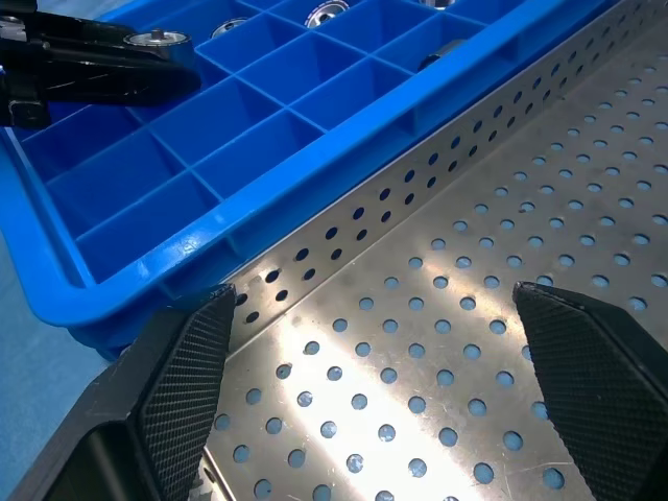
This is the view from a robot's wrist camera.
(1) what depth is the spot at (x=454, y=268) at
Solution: 198mm.
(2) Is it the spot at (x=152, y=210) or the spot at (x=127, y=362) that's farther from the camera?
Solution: The spot at (x=152, y=210).
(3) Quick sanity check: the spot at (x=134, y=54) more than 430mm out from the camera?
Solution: Nope.
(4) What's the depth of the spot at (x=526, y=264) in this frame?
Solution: 193mm.
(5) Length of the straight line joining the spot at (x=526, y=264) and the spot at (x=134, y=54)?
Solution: 222mm.
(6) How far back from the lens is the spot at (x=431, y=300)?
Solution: 190mm.
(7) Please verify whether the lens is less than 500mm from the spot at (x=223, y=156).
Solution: Yep.
